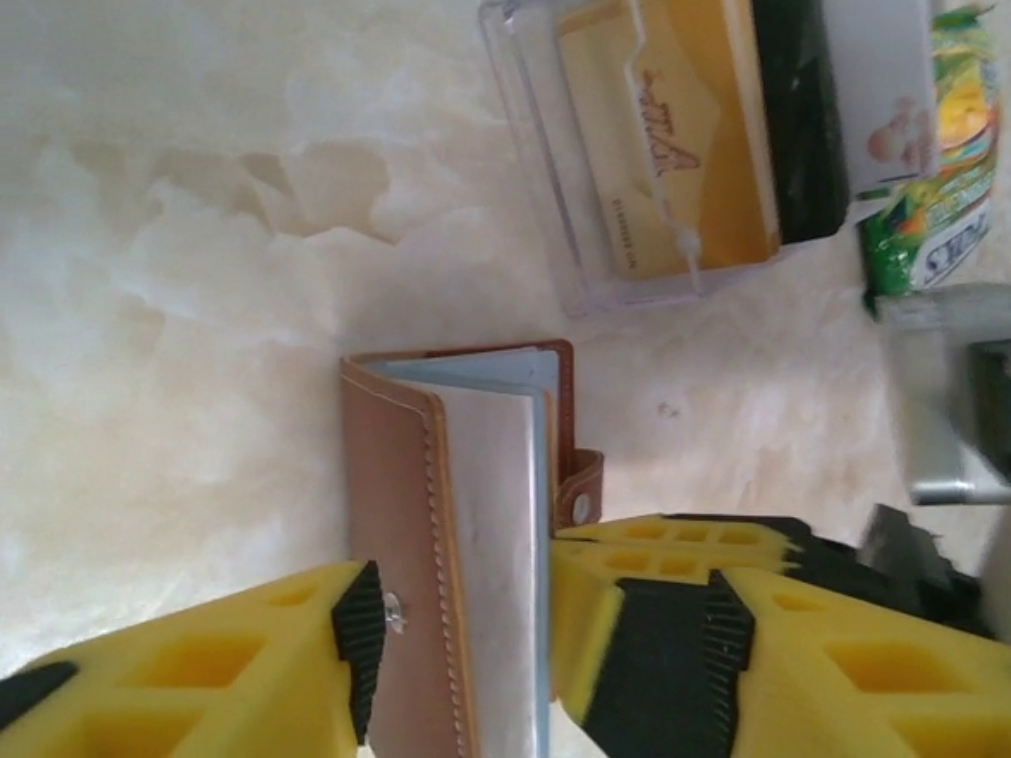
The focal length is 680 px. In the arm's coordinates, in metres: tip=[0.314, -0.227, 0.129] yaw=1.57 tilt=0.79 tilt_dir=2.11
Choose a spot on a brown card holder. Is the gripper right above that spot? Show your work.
Brown card holder: at (396, 423)
Where the gripper would land: (265, 450)
Error right in the picture: about 0.018 m
Error up in the picture: about 0.012 m
Picture right, in the arm's axes = (cos(yaw), sin(yaw)) = (cos(1.57), sin(1.57)) = (0.001, 1.000)
Picture up, in the arm's axes = (-sin(yaw), cos(yaw)) = (-1.000, 0.001)
Move = error right * picture right + error up * picture up = 0.018 * (0.001, 1.000) + 0.012 * (-1.000, 0.001) = (-0.012, 0.018) m
New position = tip + move = (0.314, -0.227) + (-0.012, 0.018) = (0.302, -0.209) m
Distance to move = sqrt((-0.012)^2 + 0.018^2) = 0.022 m
Lined up (within 0.02 m)? 0.022 >= 0.02, so no
